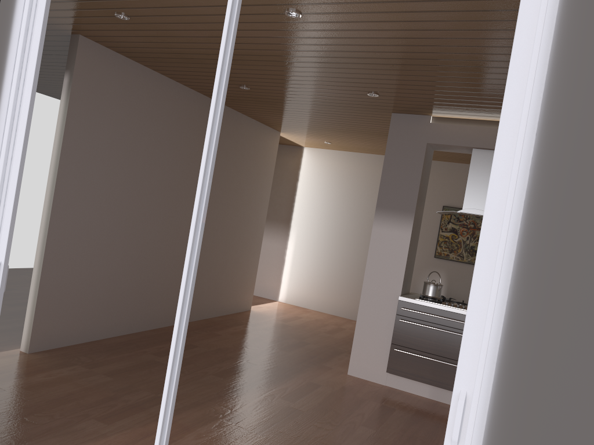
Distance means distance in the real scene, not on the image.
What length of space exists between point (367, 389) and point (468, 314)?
3.53 metres

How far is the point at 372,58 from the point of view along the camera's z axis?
3.65m

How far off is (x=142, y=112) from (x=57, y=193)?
1.23 metres

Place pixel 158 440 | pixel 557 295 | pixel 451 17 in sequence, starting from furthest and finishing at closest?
pixel 451 17
pixel 158 440
pixel 557 295

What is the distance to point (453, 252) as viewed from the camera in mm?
7699

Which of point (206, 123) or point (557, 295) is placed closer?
point (557, 295)

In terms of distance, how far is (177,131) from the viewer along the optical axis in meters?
5.58

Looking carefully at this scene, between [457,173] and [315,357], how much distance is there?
378 centimetres

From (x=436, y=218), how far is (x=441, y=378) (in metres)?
3.50

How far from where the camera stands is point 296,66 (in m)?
4.16

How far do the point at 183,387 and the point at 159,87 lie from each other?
9.68 feet

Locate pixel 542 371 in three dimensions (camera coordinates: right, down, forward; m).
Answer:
(0.69, 0.42, 1.44)

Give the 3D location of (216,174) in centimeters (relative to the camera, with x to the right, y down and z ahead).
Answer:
(-99, -60, 636)

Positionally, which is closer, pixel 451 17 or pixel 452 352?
pixel 451 17

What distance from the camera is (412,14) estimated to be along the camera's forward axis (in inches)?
110

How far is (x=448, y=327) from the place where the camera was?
479 cm

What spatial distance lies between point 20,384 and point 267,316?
4.12 meters

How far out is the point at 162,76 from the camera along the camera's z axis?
523cm

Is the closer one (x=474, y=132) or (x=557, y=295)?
(x=557, y=295)

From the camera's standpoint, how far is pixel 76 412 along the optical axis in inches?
133

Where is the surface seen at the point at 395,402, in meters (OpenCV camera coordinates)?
(0.88, 1.62, 4.62)

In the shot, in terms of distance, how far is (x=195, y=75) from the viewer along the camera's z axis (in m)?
5.00

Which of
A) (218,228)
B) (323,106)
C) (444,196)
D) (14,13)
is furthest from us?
(444,196)
